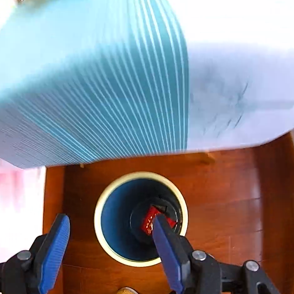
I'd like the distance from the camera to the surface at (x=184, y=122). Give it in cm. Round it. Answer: 15 cm
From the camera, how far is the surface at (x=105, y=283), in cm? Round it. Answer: 60 cm
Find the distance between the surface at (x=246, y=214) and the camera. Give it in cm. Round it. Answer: 62 cm
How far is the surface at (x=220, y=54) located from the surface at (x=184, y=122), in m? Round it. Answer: 0.07 m
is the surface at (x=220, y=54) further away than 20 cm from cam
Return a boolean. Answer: False
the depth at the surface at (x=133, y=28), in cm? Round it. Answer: 9 cm
